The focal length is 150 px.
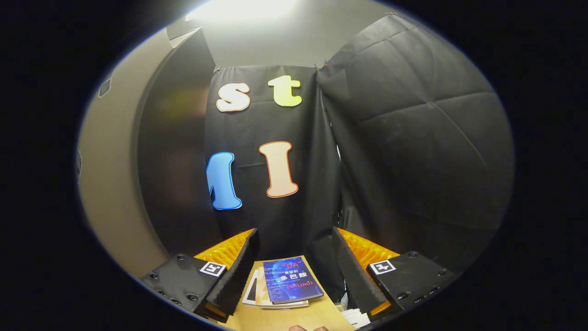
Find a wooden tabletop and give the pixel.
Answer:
[294,317]

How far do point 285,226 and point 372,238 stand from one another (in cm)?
46.6

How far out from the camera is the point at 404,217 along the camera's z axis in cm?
37.6

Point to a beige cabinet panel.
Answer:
(110, 183)

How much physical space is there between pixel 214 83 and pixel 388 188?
103.8 centimetres

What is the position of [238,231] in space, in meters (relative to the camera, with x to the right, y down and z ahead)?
(-0.295, 0.366, 0.662)

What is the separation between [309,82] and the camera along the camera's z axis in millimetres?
824

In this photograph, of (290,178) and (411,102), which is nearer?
(411,102)

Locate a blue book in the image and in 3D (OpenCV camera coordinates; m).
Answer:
(291,279), at (-0.012, 0.453, 0.392)

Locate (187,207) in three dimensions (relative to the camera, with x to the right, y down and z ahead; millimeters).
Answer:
(-270, 110, 284)

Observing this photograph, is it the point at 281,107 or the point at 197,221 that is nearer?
the point at 197,221

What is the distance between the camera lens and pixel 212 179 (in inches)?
23.38

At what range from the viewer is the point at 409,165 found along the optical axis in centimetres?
34.7

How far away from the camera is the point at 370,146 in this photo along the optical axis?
0.51 m

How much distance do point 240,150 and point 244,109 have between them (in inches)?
10.18

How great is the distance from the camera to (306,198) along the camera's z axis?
0.81 m

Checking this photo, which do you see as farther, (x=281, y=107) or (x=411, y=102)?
(x=281, y=107)

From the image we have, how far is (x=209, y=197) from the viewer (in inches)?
17.41

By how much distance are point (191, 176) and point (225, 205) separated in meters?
0.33

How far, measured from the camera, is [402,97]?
0.31 meters
